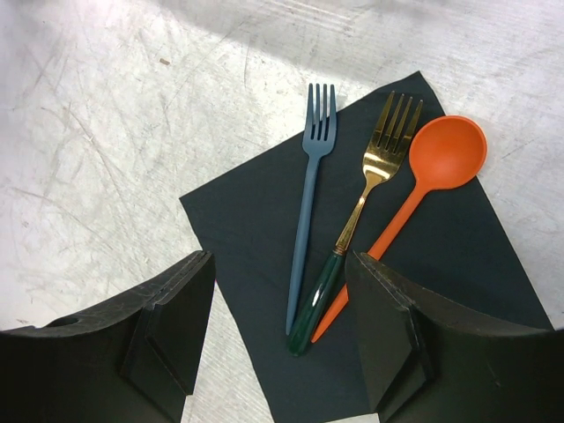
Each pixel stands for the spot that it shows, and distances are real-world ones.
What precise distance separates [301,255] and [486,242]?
0.117 metres

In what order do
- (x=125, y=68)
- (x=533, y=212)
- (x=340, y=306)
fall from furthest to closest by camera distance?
1. (x=125, y=68)
2. (x=340, y=306)
3. (x=533, y=212)

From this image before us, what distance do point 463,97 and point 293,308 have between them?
0.180 m

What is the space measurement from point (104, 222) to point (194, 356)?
0.804 feet

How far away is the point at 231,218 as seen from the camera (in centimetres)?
27.2

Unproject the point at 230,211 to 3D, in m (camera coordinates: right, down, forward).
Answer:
(-0.039, 0.001, 0.272)

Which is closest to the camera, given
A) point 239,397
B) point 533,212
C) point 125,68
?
point 533,212

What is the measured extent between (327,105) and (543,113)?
12.8 centimetres

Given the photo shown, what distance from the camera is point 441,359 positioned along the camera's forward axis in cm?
6.3

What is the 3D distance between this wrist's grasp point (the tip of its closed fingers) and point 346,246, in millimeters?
99

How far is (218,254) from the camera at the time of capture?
278 millimetres

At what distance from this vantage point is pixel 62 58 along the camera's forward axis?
333mm

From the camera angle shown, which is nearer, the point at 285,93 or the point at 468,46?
the point at 468,46

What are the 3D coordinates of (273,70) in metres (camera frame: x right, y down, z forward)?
(-0.005, -0.103, 0.256)

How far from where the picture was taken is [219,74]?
27.2 cm

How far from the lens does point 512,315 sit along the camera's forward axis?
20.7 centimetres

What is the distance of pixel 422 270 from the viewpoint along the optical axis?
224 mm

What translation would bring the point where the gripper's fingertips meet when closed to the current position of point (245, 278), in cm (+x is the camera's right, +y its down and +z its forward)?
(-2.4, 3.4, 12.1)

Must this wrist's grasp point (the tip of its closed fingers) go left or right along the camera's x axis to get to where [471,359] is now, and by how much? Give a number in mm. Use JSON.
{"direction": "right", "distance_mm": 33}

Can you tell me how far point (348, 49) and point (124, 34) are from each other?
0.202 metres

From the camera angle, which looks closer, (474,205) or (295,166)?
(474,205)

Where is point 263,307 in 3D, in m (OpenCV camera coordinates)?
(-0.012, 0.074, 0.265)

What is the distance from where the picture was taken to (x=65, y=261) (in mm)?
344

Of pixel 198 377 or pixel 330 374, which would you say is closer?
pixel 330 374

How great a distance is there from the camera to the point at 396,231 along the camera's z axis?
0.222 metres

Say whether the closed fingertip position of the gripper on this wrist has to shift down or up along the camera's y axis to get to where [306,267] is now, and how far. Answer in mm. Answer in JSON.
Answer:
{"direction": "down", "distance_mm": 23}

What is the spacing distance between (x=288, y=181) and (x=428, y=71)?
116mm
